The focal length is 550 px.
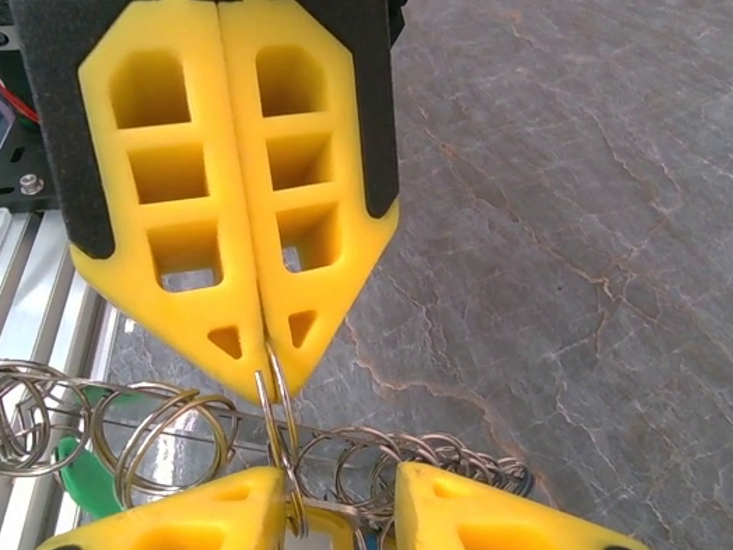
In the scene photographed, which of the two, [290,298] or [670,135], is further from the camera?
[670,135]

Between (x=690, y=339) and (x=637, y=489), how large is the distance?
0.262ft

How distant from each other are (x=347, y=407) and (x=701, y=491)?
5.51 inches

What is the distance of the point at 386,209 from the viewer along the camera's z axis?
0.304 feet

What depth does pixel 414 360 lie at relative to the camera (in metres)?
0.250

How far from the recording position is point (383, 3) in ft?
0.285

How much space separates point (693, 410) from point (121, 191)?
9.48 inches

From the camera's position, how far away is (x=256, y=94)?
81mm

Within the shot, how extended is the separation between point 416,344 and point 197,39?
196 millimetres

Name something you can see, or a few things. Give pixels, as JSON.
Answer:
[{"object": "small silvery split ring", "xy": [279, 428]}, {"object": "green tag", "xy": [83, 473]}, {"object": "keyring", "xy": [223, 438]}]

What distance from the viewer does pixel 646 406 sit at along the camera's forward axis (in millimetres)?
233

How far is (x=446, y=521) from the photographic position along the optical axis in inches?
2.76

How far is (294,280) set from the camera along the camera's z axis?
0.088 m

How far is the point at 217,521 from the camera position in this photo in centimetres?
6.9

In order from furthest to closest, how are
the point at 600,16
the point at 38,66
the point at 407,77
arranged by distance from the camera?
1. the point at 600,16
2. the point at 407,77
3. the point at 38,66

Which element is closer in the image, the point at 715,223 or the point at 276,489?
the point at 276,489

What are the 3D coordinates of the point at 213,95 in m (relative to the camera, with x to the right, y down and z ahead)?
(-0.022, -0.026, 0.078)

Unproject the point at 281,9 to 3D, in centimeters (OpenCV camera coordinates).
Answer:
(-1.3, -3.9, 8.1)
